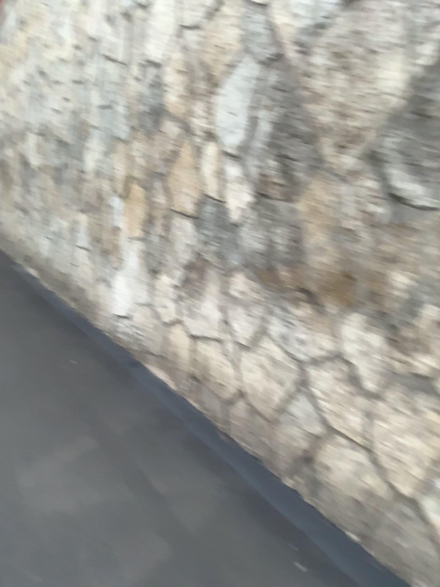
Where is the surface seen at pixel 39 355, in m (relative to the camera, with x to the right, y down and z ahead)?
(-1.51, 0.57, 4.04)

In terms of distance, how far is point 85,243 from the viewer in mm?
4980

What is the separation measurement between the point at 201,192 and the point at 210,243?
12.1 inches

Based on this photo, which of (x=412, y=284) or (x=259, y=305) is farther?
(x=259, y=305)

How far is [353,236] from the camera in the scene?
1.89 metres

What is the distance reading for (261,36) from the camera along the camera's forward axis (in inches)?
88.7

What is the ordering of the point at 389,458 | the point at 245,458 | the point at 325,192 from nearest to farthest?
the point at 389,458 < the point at 325,192 < the point at 245,458

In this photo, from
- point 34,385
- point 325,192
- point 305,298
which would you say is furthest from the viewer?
point 34,385

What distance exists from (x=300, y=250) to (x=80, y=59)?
11.6 feet

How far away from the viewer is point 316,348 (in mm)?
2148

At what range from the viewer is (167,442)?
276 cm

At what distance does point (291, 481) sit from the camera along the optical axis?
238 centimetres

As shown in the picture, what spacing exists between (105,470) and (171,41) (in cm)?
253

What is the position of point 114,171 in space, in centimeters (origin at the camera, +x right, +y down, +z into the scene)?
(-88, -97, 406)

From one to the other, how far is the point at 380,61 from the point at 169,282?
204 cm

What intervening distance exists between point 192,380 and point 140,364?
0.84 m

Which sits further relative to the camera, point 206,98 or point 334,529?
point 206,98

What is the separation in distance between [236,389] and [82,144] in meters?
3.19

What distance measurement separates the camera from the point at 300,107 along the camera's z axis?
207 centimetres

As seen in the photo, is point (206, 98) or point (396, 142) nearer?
point (396, 142)

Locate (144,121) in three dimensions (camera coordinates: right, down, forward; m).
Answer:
(-0.53, -1.18, 3.45)

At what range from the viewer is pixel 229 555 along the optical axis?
1.96m

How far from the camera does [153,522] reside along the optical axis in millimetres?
2135
